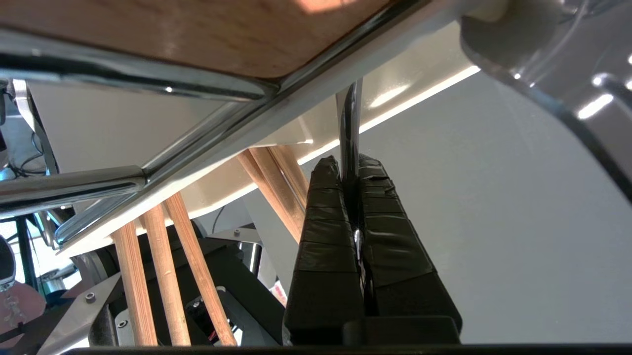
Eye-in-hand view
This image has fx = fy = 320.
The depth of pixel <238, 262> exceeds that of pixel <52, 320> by 12.2 cm.
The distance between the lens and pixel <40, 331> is 34.0 cm.
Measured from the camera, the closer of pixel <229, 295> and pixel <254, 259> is pixel <229, 295>.
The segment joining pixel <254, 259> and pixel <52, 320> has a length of 25.9 cm.
